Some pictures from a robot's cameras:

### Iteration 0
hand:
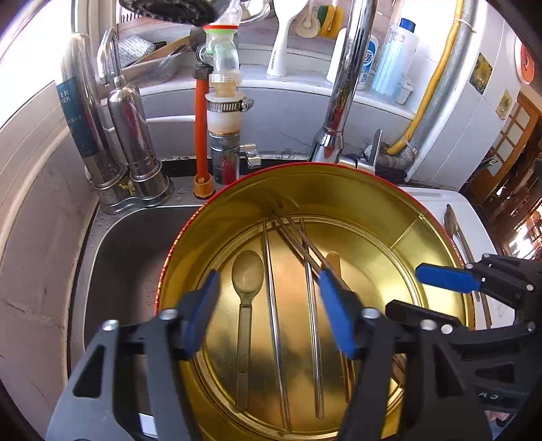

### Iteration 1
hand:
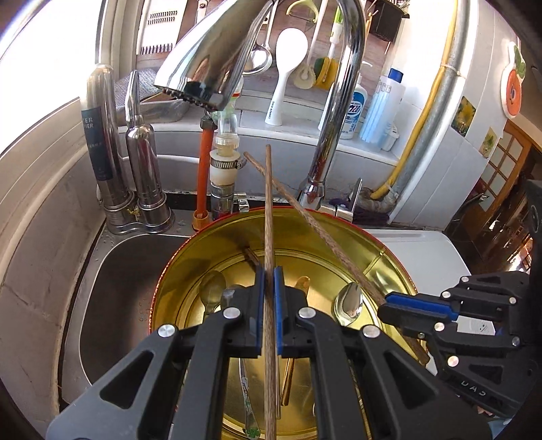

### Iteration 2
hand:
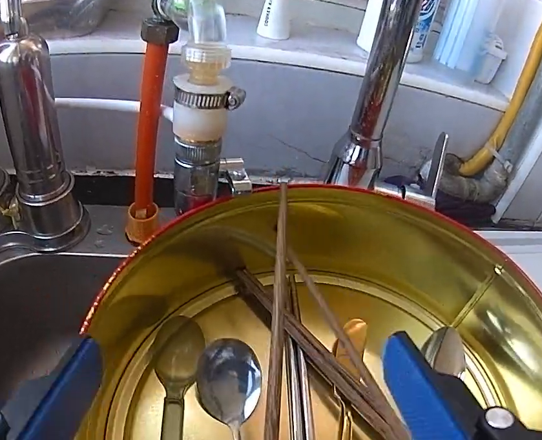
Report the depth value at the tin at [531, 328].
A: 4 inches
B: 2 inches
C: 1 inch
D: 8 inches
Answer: D
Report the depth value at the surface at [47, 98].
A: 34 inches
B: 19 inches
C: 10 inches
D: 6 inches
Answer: C
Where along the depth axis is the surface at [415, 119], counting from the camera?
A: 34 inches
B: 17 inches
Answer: B
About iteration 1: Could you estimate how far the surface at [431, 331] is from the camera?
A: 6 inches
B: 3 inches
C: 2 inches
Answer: B
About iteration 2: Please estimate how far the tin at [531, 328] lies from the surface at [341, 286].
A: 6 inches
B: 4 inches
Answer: A
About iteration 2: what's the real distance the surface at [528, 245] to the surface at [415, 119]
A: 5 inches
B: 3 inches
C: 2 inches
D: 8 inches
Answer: D
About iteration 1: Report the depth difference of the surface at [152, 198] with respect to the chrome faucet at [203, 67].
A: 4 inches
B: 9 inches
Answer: B
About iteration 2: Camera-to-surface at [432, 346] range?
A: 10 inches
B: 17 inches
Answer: A
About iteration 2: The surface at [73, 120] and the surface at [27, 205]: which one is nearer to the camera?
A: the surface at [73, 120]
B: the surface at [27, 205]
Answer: B
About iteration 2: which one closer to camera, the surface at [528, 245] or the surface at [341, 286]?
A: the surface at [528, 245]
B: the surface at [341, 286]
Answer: B
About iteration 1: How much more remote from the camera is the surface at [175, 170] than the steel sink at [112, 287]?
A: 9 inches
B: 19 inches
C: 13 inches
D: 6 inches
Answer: D
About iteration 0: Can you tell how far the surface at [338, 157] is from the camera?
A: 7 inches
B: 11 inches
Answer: B
